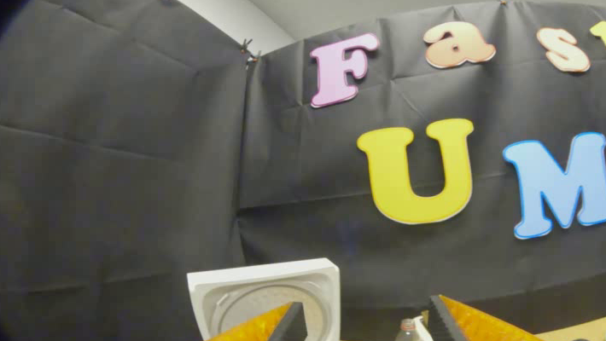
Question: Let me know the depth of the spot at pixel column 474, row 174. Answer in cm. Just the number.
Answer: 66.4

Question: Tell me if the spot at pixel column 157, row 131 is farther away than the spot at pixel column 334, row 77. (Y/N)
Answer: N

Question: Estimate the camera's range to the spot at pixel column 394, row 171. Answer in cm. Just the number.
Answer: 79.5

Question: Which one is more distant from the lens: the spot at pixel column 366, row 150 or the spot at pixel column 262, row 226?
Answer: spot at pixel column 262, row 226

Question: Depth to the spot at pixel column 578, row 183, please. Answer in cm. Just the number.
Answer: 47.4

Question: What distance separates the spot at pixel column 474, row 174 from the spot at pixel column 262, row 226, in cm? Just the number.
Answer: 76.7

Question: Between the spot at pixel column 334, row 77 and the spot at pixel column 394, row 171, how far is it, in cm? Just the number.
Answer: 53.1

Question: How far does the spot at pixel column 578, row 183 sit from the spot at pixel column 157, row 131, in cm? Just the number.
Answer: 132.8

